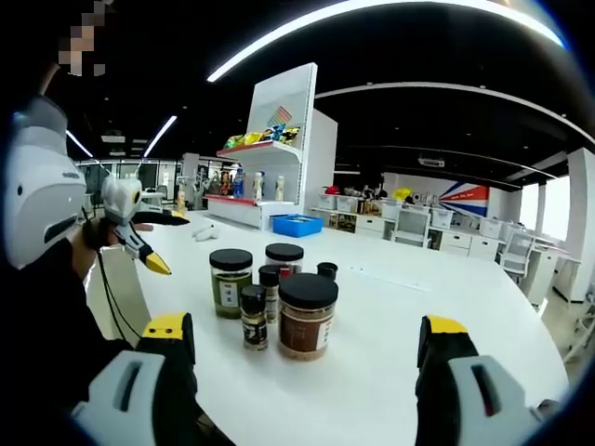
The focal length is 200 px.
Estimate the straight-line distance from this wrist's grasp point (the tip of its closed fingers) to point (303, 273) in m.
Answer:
0.178

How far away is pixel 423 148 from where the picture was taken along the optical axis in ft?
13.498

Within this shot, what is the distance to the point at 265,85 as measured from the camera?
1504mm

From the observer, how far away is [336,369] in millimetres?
234

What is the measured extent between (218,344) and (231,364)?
2.03 inches

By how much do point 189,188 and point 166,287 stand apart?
19.594ft

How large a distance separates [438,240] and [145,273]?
2717 mm

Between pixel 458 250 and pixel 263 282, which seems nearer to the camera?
pixel 263 282

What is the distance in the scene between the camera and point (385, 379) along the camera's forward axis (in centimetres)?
20.5

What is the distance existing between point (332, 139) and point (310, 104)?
2.550 meters

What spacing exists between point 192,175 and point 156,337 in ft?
22.805

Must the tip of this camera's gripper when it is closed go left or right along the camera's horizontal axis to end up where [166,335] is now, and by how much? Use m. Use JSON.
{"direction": "left", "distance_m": 0.079}

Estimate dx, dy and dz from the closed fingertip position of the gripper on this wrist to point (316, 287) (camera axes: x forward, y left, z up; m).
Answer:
(0.135, -0.001, -0.033)

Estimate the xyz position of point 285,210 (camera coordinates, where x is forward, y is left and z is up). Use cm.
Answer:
(129.7, 14.3, 8.9)

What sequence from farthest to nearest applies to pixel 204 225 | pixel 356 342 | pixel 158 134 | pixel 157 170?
pixel 157 170 → pixel 158 134 → pixel 204 225 → pixel 356 342

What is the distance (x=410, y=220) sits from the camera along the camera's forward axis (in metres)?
2.205

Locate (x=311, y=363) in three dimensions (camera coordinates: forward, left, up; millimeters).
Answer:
(246, -7, -215)

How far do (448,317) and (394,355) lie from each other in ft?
0.693

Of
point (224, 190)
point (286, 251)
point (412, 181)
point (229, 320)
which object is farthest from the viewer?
point (412, 181)

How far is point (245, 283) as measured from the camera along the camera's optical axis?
0.338m

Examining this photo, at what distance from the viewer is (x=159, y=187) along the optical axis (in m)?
5.175

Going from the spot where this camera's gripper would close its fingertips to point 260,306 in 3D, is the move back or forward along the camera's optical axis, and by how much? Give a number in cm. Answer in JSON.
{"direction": "forward", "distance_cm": 12.2}

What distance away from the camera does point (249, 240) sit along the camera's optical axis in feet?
2.986

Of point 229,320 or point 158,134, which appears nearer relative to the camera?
point 229,320

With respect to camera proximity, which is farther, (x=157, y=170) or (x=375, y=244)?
(x=157, y=170)

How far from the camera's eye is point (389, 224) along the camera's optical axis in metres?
2.437

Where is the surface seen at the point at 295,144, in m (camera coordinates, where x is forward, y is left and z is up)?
(1.347, 0.089, 0.578)
